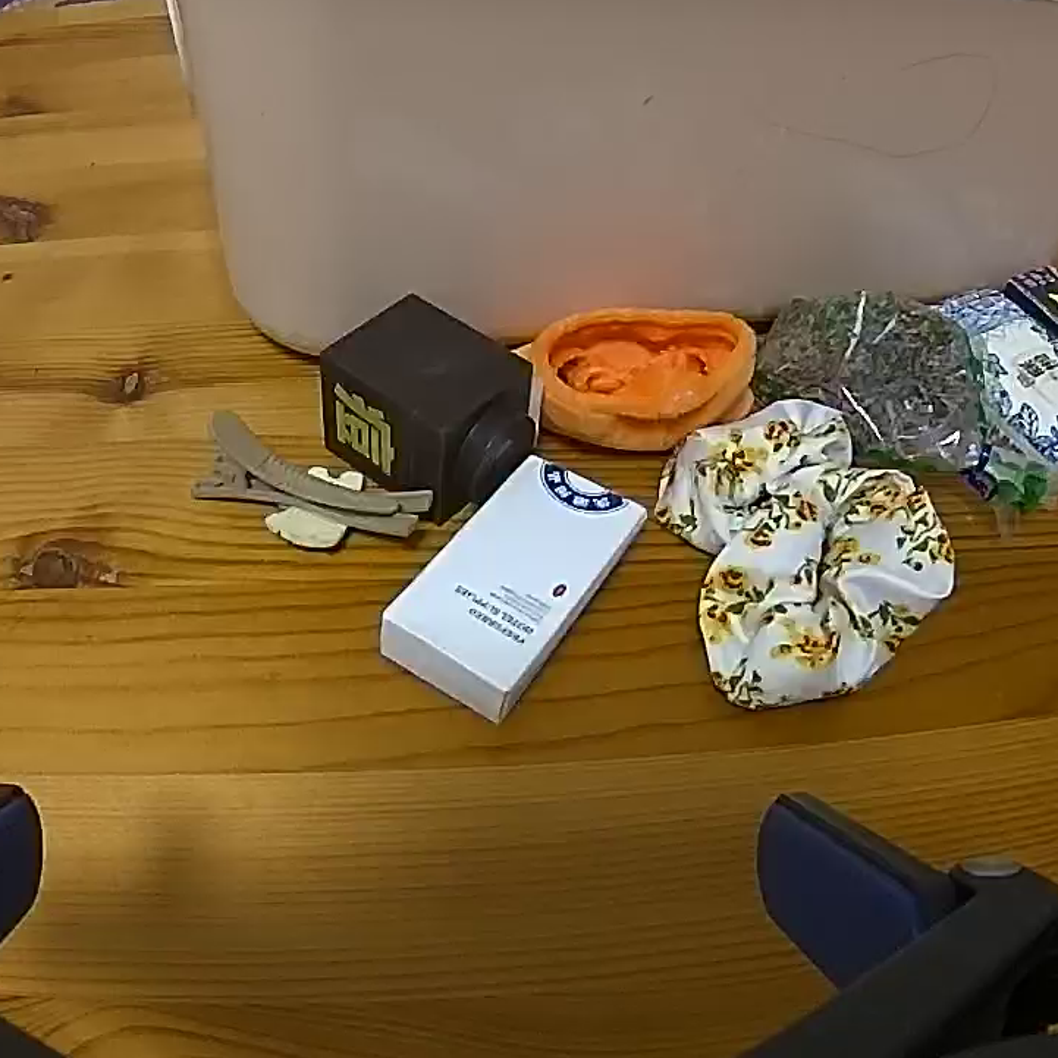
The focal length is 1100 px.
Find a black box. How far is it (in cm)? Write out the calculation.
Position in the image: (421, 402)
Opposite edges: (333, 343), (517, 465)
Apparent span = sqrt((517 - 333)**2 + (465 - 343)**2) = 221 px
Physical span ~ 5.1 cm
Depth = focal length * physical span / apparent span = 1100 * 5.1 / 221 = 25.4 cm
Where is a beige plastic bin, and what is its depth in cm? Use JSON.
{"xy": [520, 59], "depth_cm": 21.8}
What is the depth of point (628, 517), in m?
0.24
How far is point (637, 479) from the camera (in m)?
0.27
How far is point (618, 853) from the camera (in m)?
0.20
